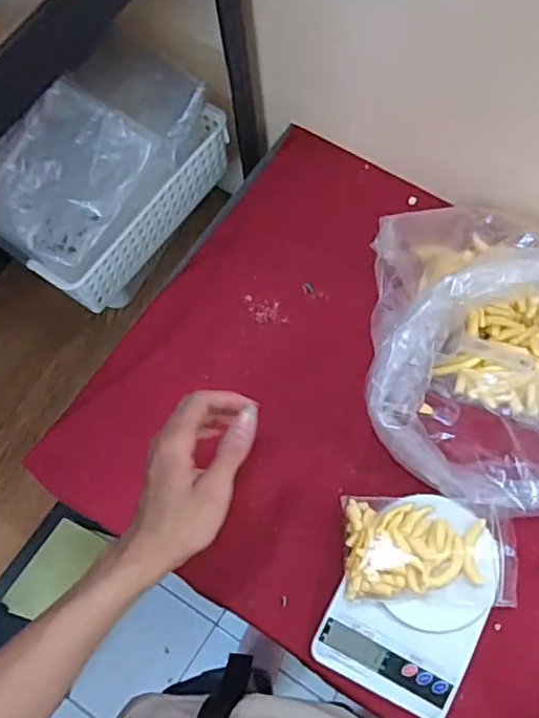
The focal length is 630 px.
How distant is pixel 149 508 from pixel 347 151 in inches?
19.26

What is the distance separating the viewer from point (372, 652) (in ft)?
1.770

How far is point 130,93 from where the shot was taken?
756 millimetres

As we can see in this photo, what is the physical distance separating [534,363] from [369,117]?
325mm

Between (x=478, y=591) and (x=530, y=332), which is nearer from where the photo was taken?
(x=478, y=591)

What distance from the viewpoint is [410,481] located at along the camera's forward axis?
23.45 inches

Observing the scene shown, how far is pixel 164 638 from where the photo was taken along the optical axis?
1.363 m

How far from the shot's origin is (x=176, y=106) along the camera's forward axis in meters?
0.756

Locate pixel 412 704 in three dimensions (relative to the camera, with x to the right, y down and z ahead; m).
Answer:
(0.126, 0.304, 0.522)

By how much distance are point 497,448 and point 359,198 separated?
0.319 m

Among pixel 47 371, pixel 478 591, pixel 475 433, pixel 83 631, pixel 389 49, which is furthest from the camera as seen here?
pixel 47 371

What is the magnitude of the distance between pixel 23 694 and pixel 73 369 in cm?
56.8

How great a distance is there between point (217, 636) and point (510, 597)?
1008 millimetres

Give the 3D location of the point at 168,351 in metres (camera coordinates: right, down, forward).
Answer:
(-0.107, -0.005, 0.682)

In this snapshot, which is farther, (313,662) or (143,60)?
(143,60)

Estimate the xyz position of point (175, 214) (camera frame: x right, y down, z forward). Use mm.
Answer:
(-117, -178, 819)

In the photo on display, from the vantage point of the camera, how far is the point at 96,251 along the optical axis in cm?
75.0

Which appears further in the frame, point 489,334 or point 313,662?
point 489,334

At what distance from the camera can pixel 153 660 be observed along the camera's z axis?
1.346 metres

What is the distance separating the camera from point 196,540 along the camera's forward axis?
45.2cm

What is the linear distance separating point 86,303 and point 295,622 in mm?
439

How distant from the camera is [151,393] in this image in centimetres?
67.1

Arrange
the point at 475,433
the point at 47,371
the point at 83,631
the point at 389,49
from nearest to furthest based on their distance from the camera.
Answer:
the point at 83,631 < the point at 475,433 < the point at 389,49 < the point at 47,371
